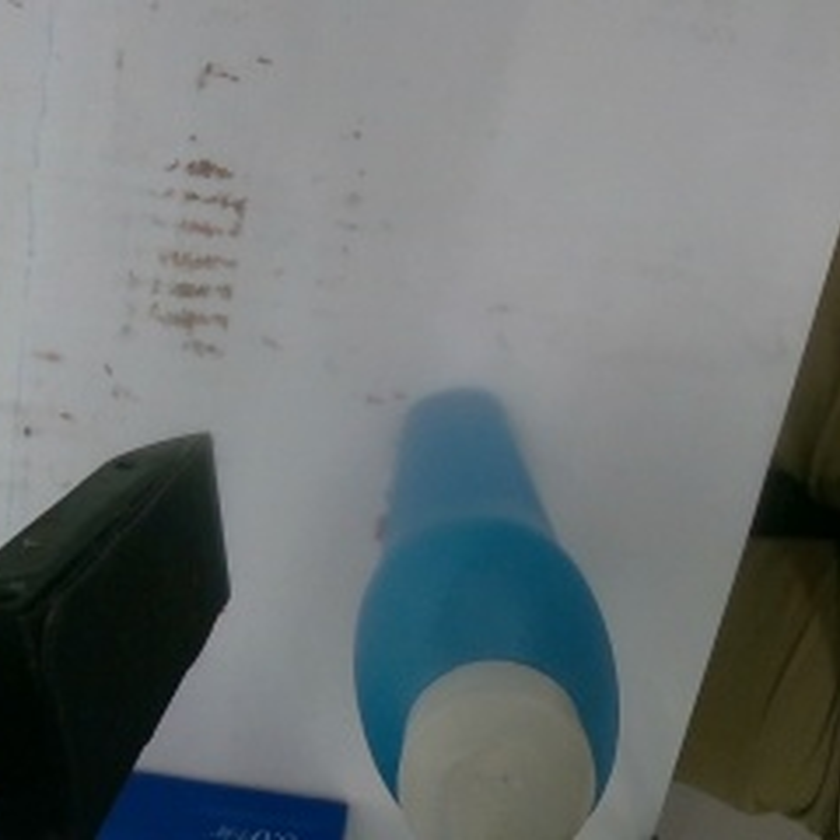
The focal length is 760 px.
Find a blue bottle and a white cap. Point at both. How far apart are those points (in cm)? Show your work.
Blue bottle: pixel (488, 691), depth ≈ 12.5 cm
White cap: pixel (498, 761), depth ≈ 11.9 cm
Gap in the image plane ≈ 0.9 cm
Depth gap = 12.5 − 11.9 = 0.6 cm
Distance = √(gap in the image plane² + depth gap²) = √(0.9² + 0.6²) = 1.1 cm
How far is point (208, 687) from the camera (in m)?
0.32
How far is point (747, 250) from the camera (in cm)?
29.2
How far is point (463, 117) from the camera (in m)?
0.29
